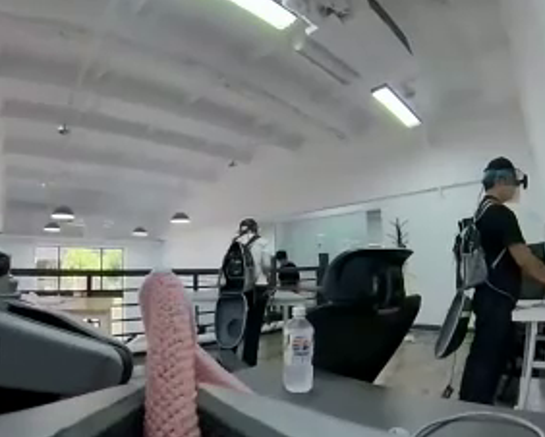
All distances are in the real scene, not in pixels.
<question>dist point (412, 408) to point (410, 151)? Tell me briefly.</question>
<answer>Roughly 5.13 m in a straight line.</answer>
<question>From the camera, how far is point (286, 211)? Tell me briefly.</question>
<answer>Close to 5.89 m.</answer>
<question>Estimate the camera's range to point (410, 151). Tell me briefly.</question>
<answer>Roughly 5.02 m.</answer>
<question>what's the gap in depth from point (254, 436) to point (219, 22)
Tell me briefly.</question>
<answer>Around 2.58 m deeper.</answer>
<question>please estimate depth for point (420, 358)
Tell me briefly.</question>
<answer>It's roughly 3.39 m from the lens.</answer>
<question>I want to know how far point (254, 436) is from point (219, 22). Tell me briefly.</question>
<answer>Looks like 3.31 m.</answer>
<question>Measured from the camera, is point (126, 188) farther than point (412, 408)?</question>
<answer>yes</answer>
